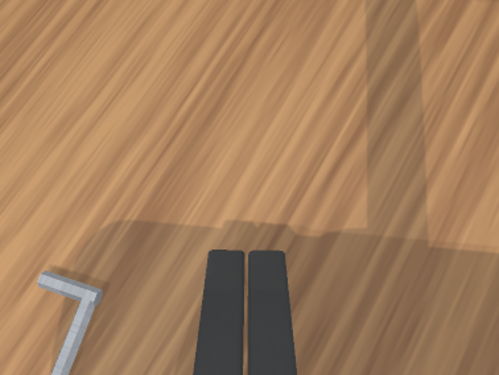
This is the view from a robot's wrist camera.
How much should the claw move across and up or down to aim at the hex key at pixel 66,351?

5.1 centimeters to the left / 2.2 centimeters down

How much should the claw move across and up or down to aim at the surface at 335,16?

3.2 centimeters to the right / 5.8 centimeters up

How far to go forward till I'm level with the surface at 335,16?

6.7 centimeters

